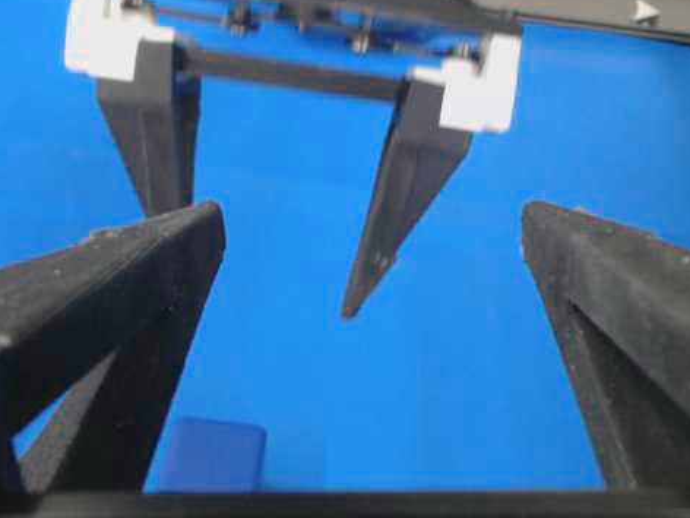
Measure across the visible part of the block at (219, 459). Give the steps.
Actual span ≈ 3.8 cm
Edge pixels: (165, 453), (262, 464)
Span in pixels = sqrt((262 - 165)^2 + (464 - 453)^2) = 98 px
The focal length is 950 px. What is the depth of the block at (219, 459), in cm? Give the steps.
Distance from the camera = focal length * actual span / span in pixels = 950 * 3.8 / 98 = 36.8 cm
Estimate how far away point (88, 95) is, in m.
0.640
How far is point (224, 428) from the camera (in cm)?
37.9
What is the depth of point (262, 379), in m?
0.480
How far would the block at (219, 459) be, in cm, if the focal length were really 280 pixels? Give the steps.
Distance from the camera = focal length * actual span / span in pixels = 280 * 3.8 / 98 = 10.9 cm
